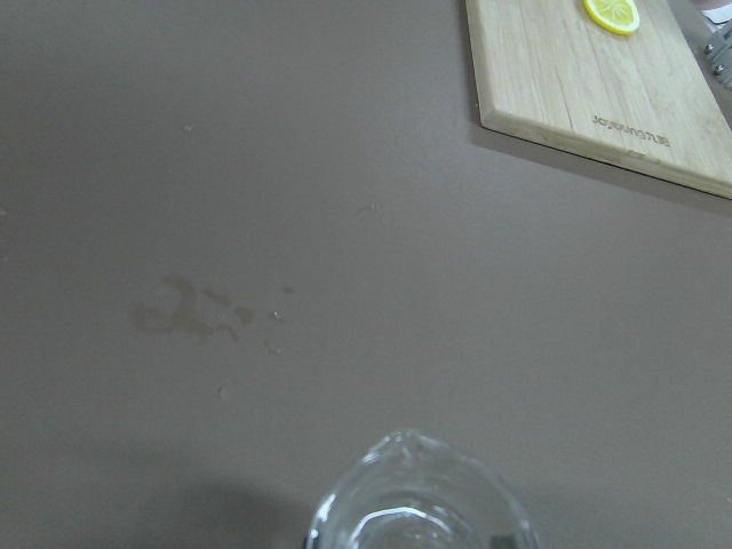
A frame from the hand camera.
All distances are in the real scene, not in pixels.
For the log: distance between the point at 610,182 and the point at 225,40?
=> It's about 28.2 centimeters.
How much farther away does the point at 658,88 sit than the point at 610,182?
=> About 6.3 centimeters further away.
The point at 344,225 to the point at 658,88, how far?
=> Close to 33.2 centimeters.
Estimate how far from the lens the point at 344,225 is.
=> Maybe 28.5 centimeters.
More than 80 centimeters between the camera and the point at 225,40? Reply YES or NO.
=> NO
